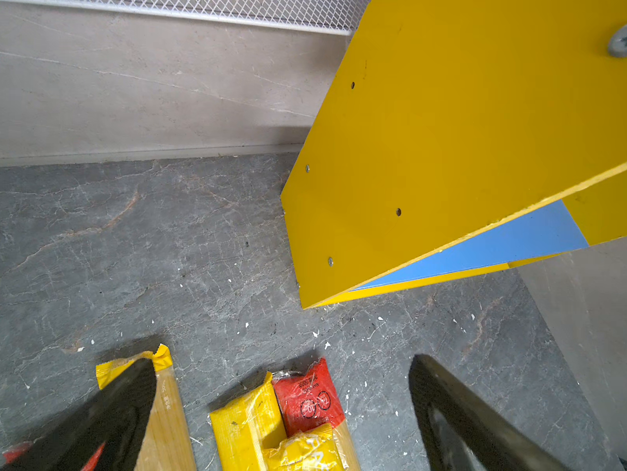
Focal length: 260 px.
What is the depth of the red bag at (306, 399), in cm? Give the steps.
True span ≈ 7.9 cm
Opposite edges: (281, 409), (335, 390)
Apparent span = √((335 - 281)² + (409 - 390)²) = 57 px
Distance from the camera = focal length × true span / apparent span = 260 × 7.9 / 57 = 36.0 cm
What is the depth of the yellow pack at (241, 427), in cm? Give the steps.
True span ≈ 8.6 cm
Opposite edges: (214, 434), (281, 418)
Apparent span = √((281 - 214)² + (434 - 418)²) = 69 px
Distance from the camera = focal length × true span / apparent span = 260 × 8.6 / 69 = 32.4 cm
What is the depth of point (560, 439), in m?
0.464
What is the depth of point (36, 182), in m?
0.402
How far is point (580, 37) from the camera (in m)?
0.104
